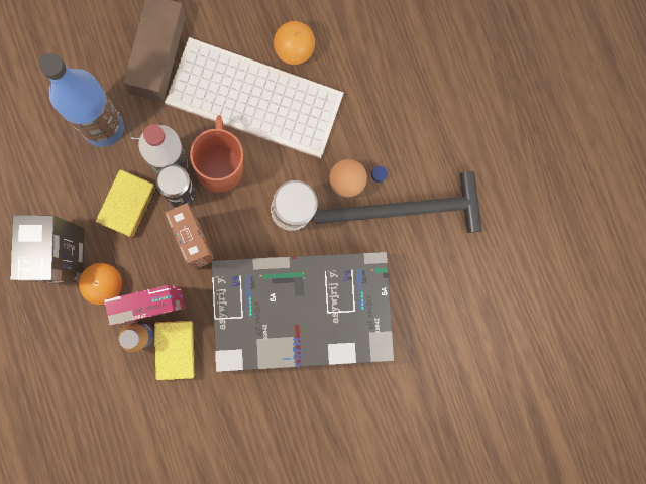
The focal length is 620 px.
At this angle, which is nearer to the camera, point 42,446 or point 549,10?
point 42,446

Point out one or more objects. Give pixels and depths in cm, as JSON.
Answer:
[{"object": "bottle", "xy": [162, 147], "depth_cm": 92.5}, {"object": "keyboard", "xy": [254, 98], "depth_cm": 111.3}, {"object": "sponge", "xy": [126, 204], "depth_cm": 104.6}, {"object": "box", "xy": [189, 236], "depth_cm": 91.6}]

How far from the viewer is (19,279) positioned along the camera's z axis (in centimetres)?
88.0

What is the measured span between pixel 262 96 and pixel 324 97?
113 millimetres

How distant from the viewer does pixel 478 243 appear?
3.806 ft

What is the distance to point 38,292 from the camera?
3.448ft

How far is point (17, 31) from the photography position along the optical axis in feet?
3.562

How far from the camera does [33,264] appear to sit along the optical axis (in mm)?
885

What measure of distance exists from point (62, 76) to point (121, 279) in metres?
0.372

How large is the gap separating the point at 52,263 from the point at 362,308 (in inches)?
19.93

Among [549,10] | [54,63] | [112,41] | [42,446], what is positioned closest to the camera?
[54,63]

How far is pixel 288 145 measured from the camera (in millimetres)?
1118

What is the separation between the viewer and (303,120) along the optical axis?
1121mm

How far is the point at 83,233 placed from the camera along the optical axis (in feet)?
3.485

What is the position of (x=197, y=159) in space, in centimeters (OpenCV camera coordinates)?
(-22.4, -14.6, 108.4)

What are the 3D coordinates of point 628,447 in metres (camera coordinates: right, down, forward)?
(0.557, 0.376, 1.162)

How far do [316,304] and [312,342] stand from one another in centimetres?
6.5

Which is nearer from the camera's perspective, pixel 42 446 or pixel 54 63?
pixel 54 63
